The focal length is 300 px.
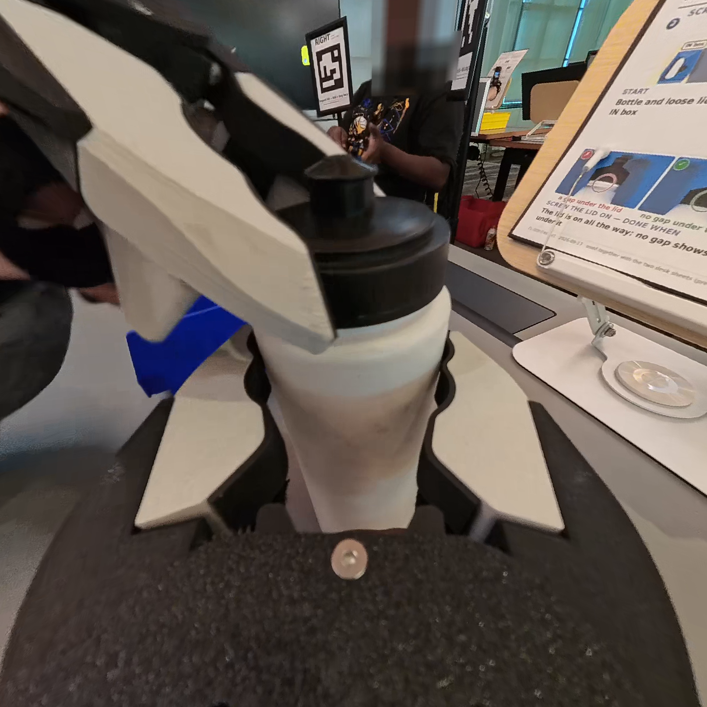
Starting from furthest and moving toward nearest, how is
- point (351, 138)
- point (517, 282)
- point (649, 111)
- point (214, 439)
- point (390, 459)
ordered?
point (351, 138) → point (517, 282) → point (649, 111) → point (390, 459) → point (214, 439)

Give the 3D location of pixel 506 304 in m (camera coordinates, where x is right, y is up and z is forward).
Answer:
(0.228, 0.073, 0.443)

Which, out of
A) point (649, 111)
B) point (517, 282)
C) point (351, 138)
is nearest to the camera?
point (649, 111)

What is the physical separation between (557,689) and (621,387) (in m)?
0.36

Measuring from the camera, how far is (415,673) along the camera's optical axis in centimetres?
3.8

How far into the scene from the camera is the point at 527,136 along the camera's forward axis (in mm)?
2131

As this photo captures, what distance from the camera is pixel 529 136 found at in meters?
2.13

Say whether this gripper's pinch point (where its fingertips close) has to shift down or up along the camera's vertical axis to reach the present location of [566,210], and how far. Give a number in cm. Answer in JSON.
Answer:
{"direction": "up", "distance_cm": 11.0}

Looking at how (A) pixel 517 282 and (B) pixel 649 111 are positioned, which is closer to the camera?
(B) pixel 649 111

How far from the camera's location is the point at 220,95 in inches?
4.37

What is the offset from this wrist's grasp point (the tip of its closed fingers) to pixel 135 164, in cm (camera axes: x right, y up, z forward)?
(-3.8, 2.3, -9.0)

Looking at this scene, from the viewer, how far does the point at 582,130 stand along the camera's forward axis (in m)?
0.25

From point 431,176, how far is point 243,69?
103.5cm

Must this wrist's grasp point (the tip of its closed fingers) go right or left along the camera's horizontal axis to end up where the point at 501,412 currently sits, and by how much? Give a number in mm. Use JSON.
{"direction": "right", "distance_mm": 42}

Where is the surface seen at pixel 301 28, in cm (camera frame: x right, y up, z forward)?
(-49.6, 308.8, 282.2)

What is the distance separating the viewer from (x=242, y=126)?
108mm

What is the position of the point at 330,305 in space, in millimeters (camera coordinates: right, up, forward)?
(-6, 12, 76)

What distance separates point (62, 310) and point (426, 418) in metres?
0.25

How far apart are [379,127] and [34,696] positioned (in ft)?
4.13

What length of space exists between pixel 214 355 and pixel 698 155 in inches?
12.65

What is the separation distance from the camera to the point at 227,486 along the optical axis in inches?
2.48

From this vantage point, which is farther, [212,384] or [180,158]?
[212,384]

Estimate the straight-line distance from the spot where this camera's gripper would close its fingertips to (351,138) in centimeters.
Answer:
105.4

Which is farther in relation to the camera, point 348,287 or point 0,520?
point 0,520

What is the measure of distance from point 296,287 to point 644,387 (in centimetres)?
38.3

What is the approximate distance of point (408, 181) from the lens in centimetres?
104.1

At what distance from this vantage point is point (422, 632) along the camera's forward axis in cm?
4.2
